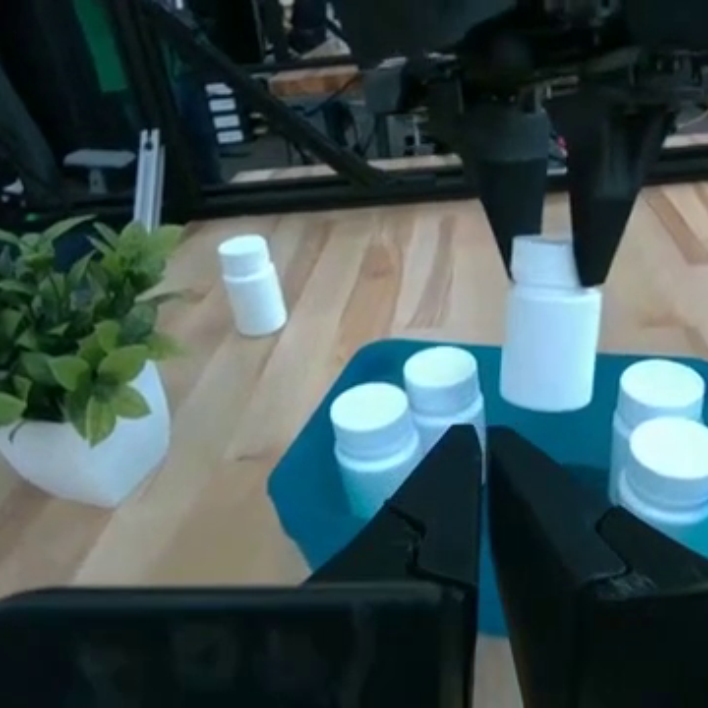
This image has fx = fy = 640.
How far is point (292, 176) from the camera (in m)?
0.83
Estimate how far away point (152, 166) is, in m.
0.68
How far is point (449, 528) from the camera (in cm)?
6.9
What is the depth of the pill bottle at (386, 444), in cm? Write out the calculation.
Real size: about 3.6 cm
Edge pixels: (337, 459), (417, 436)
Size in the image = sqrt((417 - 337)^2 + (459 - 436)^2) = 83 px
Distance = focal length * real size / size in the image = 640 * 3.6 / 83 = 27.8 cm
